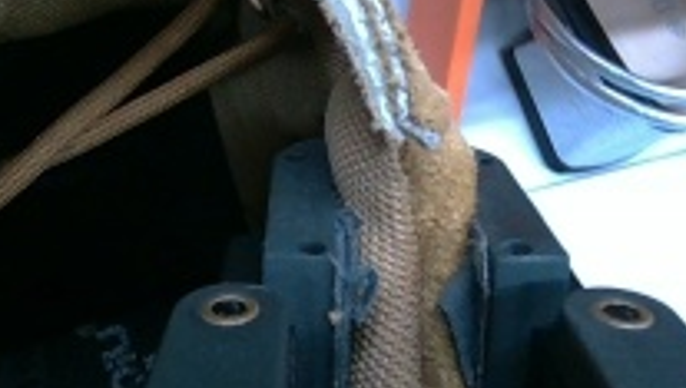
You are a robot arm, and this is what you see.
Is the distance from the camera to the point at [482, 114] smaller than the distance from the camera to the point at [521, 316]?
No
Find the distance between the point at [372, 150] and the camera. Give it in inches. Roughly is fine.
About 4 inches
I need to know which is nearer the camera, the point at [270, 346] or the point at [641, 11].
The point at [270, 346]
